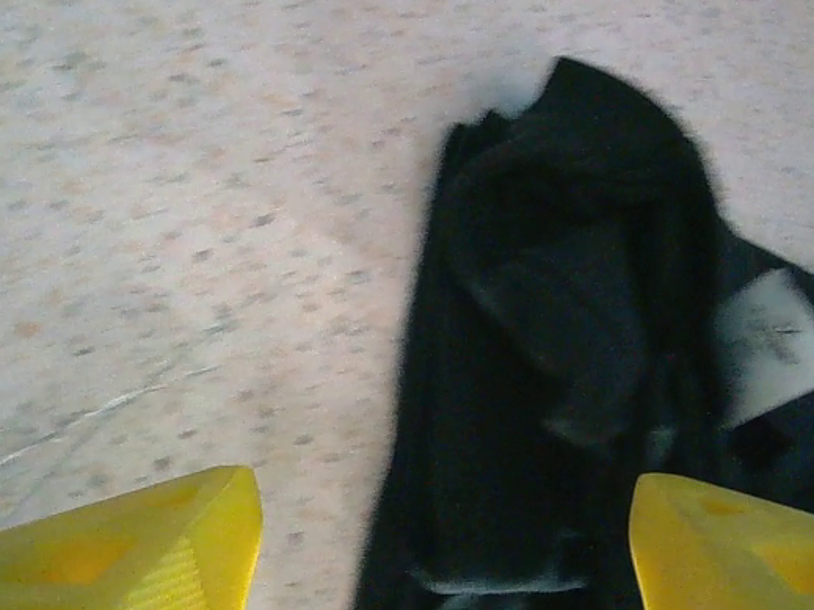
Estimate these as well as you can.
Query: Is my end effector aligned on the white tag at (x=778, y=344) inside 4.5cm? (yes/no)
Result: no
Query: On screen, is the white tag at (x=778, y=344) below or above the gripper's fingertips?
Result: above
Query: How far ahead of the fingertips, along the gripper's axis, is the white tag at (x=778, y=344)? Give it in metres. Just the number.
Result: 0.06
